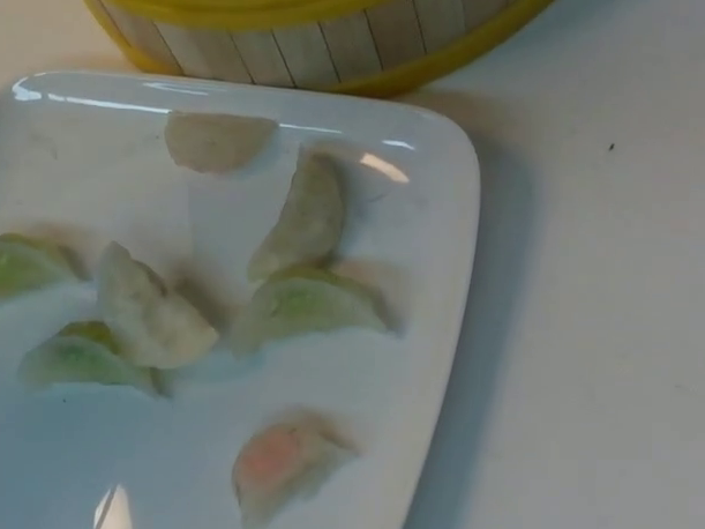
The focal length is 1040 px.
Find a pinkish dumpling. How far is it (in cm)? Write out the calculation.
Location: (277, 462)
Edge pixels: (237, 496), (333, 426)
Size in the image = √((333 - 237)² + (496 - 426)²) = 119 px
Actual size ≈ 4.4 cm
Distance = focal length · actual size / size in the image = 1040 · 4.4 / 119 = 38.5 cm
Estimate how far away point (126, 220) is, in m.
0.447
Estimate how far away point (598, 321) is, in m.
0.372
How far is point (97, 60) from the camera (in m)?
0.497
